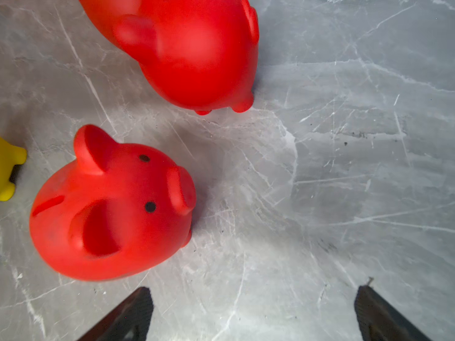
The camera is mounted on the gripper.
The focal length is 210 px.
### How far must the end effector move forward until its tips are level with the red piggy bank located at [111, 213]? (in centimeters)
approx. 4.7 cm

### How far laterally do the gripper fingers have to travel to be aligned with the red piggy bank located at [111, 213]? (in centimeters)
9.2 cm left

